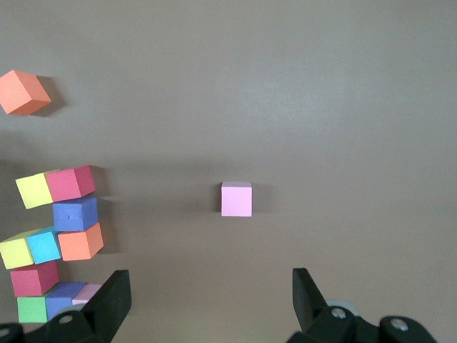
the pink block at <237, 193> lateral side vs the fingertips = Right.
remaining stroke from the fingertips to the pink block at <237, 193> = 15 inches.
